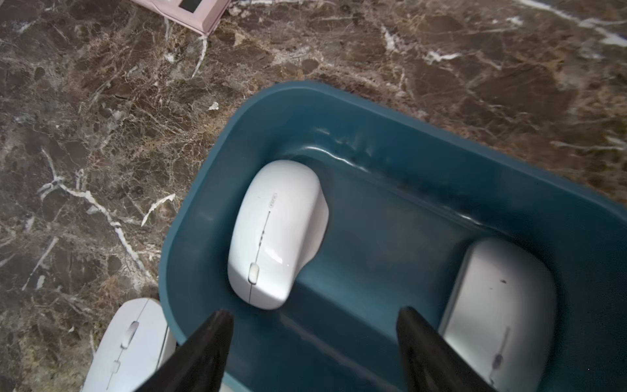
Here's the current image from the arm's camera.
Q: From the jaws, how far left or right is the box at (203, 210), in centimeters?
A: In the left-right direction, the box at (203, 210) is displaced from the claw by 7.2 cm to the left.
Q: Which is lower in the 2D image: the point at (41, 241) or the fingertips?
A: In the 2D image, the fingertips appear lower than the point at (41, 241).
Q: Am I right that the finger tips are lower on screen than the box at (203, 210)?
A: Yes.
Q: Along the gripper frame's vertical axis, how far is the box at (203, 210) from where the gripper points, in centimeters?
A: On the wrist cam picture, the box at (203, 210) is away from where the fingers aim, vertically, by 1.6 cm up.
